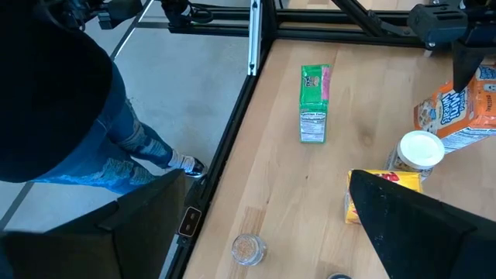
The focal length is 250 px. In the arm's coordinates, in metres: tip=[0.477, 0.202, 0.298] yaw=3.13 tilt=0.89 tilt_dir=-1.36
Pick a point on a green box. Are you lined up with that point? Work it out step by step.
Green box: at (315, 73)
Where the gripper would land, going straight down: (309, 246)
Offset right in the picture ≈ 0.040 m
Offset up in the picture ≈ 0.210 m
Picture right, in the arm's axes = (cos(yaw), sin(yaw)) = (cos(3.13), sin(3.13)) = (-1.000, 0.012)
Picture up, in the arm's axes = (-sin(yaw), cos(yaw)) = (-0.012, -1.000)
Move = offset right × picture right + offset up × picture up = 0.040 × (-1.000, 0.012) + 0.210 × (-0.012, -1.000) = (-0.043, -0.210) m
Goal = tip + move = (0.477, 0.202) + (-0.043, -0.210) = (0.434, -0.008) m
Length of the move = √((-0.043)² + (-0.210)²) = 0.214 m
Lined up (within 0.02 m)? 0.214 ≥ 0.02, so no
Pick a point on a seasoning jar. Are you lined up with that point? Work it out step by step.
Seasoning jar: at (417, 154)
Where the gripper would land, going straight down: (309, 246)
Offset right in the picture ≈ 0.137 m
Offset up in the picture ≈ 0.085 m
Picture right, in the arm's axes = (cos(yaw), sin(yaw)) = (cos(3.13), sin(3.13)) = (-1.000, 0.012)
Picture up, in the arm's axes = (-sin(yaw), cos(yaw)) = (-0.012, -1.000)
Move = offset right × picture right + offset up × picture up = 0.137 × (-1.000, 0.012) + 0.085 × (-0.012, -1.000) = (-0.138, -0.083) m
Goal = tip + move = (0.477, 0.202) + (-0.138, -0.083) = (0.339, 0.119) m
Length of the move = √((-0.138)² + (-0.083)²) = 0.161 m
Lined up (within 0.02 m)? 0.161 ≥ 0.02, so no
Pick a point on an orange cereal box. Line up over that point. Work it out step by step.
Orange cereal box: at (455, 115)
Where the gripper would land, going straight down: (309, 246)
Offset right in the picture ≈ 0.194 m
Offset up in the picture ≈ 0.132 m
Picture right, in the arm's axes = (cos(yaw), sin(yaw)) = (cos(3.13), sin(3.13)) = (-1.000, 0.012)
Picture up, in the arm's axes = (-sin(yaw), cos(yaw)) = (-0.012, -1.000)
Move = offset right × picture right + offset up × picture up = 0.194 × (-1.000, 0.012) + 0.132 × (-0.012, -1.000) = (-0.196, -0.130) m
Goal = tip + move = (0.477, 0.202) + (-0.196, -0.130) = (0.281, 0.072) m
Length of the move = √((-0.196)² + (-0.130)²) = 0.235 m
Lined up before the move (within 0.02 m)? 0.235 ≥ 0.02, so no
